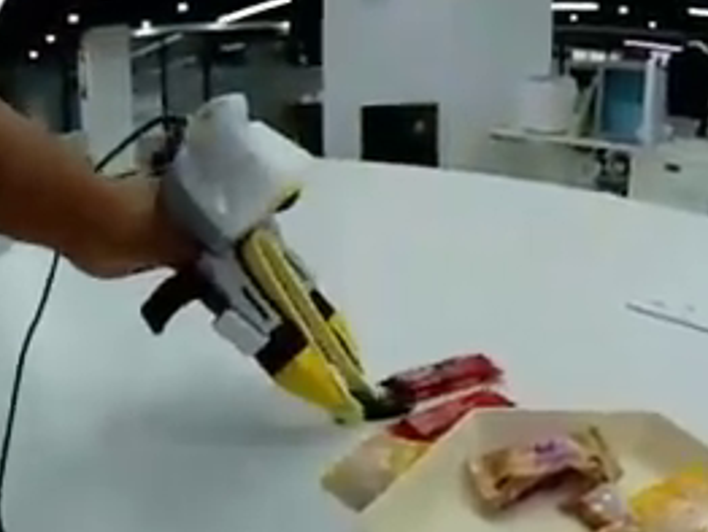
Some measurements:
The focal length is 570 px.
- How much more depth does the point at (279, 482) have than the point at (698, 452)?
- 0.059 meters
- For the point at (487, 14) and the point at (490, 433), whose distance to the camera is larger?
- the point at (487, 14)
- Say which is nearer to the lens: the point at (214, 39) or the point at (252, 511).
- the point at (252, 511)
- How far from the camera would you say the point at (644, 195) is?
- 2.286 meters
- Kindly provide the distance between the point at (279, 482) and the point at (487, 14).
- 3.043 meters
- Between the point at (214, 39) and the point at (490, 433), what's the distance?
- 6.189 meters
